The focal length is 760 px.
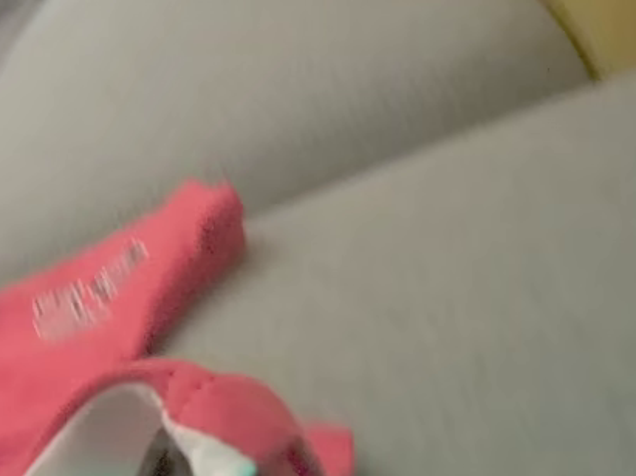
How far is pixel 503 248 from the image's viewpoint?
0.871 ft

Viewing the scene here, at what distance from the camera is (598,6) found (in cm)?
46.6

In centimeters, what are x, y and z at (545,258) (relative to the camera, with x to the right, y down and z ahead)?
(6.9, 0.7, 25.3)

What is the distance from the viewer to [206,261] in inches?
12.05

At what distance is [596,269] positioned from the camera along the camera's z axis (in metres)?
0.241

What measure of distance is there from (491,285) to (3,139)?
1.794 feet

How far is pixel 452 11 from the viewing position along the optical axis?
1.807 ft

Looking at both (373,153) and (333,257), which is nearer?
(333,257)

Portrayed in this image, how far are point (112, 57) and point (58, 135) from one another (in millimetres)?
130

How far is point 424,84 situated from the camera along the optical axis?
1.663 feet

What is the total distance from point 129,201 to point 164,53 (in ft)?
0.617

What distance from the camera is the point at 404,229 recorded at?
29.8 centimetres

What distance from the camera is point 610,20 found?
1.511ft

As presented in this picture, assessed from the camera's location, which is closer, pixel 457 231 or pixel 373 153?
pixel 457 231

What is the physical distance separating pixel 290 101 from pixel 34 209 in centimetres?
20.2

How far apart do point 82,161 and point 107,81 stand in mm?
130

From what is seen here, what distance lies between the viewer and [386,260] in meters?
0.283

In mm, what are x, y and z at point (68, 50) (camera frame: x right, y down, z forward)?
(-262, -200, 812)

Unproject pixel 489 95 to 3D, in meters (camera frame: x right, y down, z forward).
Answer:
(0.103, -0.086, 0.504)

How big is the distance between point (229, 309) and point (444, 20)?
0.326 meters
